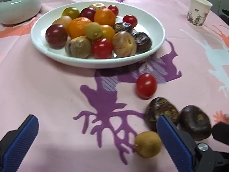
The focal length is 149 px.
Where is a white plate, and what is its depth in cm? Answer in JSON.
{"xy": [155, 26], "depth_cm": 27.9}
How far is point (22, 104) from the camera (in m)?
0.173
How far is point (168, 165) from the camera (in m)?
0.120
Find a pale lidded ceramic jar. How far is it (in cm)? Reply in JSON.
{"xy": [18, 6], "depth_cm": 31.3}
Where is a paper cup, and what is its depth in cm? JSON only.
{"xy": [199, 10], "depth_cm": 30.0}
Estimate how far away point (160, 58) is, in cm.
24.3
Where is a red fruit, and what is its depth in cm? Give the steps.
Location: (146, 86)
Opposite edges: (146, 73), (146, 99)
Size in the image = 99 - 73 = 26 px
Actual size: about 3.2 cm
Distance = focal length * actual size / size in the image = 149 * 3.2 / 26 = 18.3 cm
